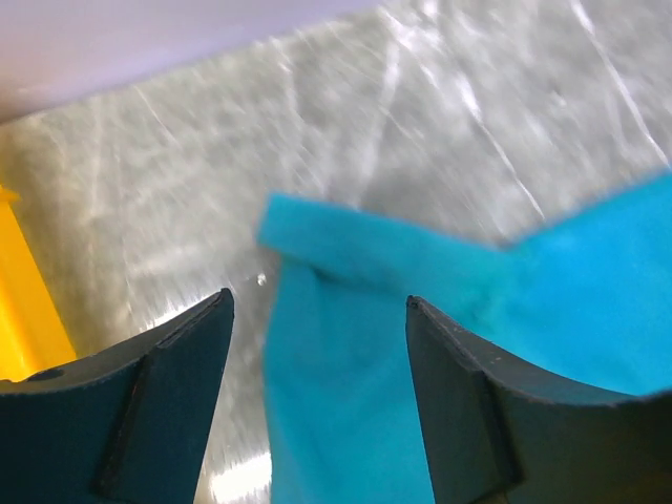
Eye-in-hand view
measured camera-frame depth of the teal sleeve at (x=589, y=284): 262mm
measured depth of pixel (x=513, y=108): 262mm
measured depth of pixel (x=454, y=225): 254mm
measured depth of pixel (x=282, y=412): 235mm
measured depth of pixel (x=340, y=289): 242mm
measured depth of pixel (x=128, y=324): 227mm
